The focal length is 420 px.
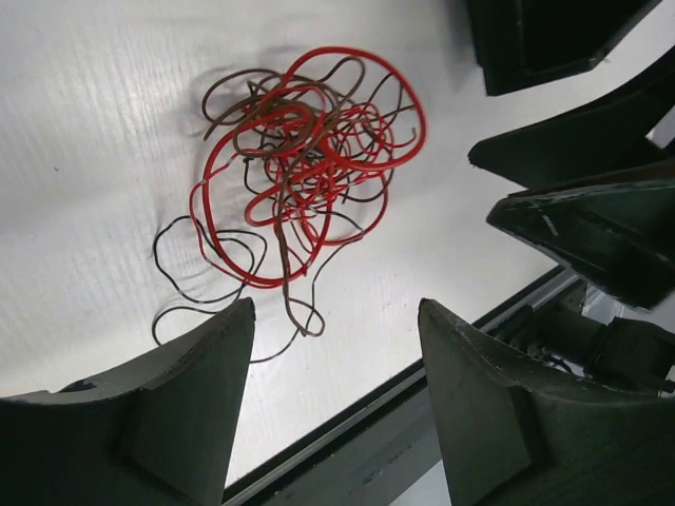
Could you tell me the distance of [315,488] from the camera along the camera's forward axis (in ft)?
1.170

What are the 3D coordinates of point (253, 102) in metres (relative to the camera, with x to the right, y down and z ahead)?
(-0.045, -0.082, 0.216)

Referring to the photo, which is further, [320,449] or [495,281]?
[495,281]

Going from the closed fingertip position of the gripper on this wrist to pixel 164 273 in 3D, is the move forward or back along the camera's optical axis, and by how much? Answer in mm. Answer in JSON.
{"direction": "forward", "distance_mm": 61}

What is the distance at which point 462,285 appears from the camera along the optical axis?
0.404 m

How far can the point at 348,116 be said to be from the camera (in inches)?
9.91

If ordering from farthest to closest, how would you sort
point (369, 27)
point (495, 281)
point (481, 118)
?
1. point (495, 281)
2. point (481, 118)
3. point (369, 27)

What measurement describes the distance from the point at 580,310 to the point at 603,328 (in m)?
0.102

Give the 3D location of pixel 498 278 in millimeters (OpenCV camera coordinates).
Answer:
(171, 21, 446)

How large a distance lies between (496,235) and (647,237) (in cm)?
24.2

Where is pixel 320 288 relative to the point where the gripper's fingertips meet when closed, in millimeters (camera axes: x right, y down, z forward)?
(-12, 3, 140)

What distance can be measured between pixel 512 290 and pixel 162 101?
41.4cm

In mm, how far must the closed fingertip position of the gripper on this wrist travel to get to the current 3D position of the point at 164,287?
116

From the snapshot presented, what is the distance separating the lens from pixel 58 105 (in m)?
0.168

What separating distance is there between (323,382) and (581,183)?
229mm

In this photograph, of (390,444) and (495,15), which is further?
(390,444)

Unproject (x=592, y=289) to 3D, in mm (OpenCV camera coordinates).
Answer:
(372, 44, 606)

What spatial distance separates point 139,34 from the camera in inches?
6.99

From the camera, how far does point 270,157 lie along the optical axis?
0.755 feet

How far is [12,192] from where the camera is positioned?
167 mm

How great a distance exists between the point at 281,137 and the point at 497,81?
164 millimetres

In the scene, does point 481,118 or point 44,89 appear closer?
point 44,89

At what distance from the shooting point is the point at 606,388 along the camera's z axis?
71 mm

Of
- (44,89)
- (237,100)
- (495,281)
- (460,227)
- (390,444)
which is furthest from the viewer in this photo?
(495,281)

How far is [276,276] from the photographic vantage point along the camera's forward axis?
0.264 metres

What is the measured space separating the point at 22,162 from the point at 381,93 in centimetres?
19.9

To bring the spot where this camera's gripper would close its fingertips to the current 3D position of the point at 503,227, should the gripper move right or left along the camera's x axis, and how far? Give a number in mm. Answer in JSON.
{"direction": "right", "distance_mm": 75}
